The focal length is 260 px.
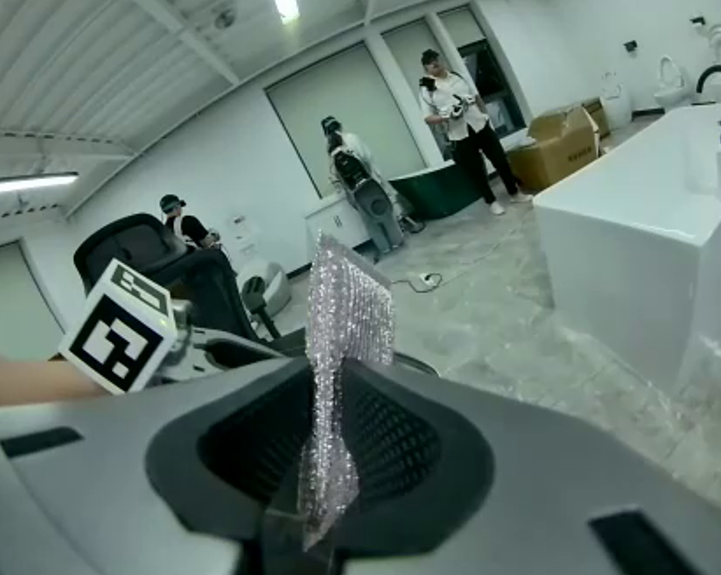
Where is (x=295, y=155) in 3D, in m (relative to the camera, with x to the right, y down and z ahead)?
(-0.840, -1.714, 3.094)

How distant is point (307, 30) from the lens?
2281 millimetres

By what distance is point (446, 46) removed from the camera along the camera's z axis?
2619 mm

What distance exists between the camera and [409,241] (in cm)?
285.7

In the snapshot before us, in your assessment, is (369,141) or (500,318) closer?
(500,318)

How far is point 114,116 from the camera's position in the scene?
1849 millimetres

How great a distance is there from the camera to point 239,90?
2.660m

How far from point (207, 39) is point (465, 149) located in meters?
2.788

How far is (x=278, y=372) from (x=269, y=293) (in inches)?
112.46

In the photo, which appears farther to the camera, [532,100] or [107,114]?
[532,100]

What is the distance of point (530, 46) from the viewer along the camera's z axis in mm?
2535

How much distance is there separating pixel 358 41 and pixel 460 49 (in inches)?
58.81

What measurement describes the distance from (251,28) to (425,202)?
9.103 feet

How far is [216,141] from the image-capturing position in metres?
2.892

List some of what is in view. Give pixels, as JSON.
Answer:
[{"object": "silver mesh scrubbing cloth", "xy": [339, 351]}]

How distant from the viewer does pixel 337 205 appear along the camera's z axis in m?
2.884

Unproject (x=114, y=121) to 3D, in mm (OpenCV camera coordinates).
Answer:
(-2874, -1796, 1926)

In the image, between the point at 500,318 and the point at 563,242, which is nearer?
the point at 563,242
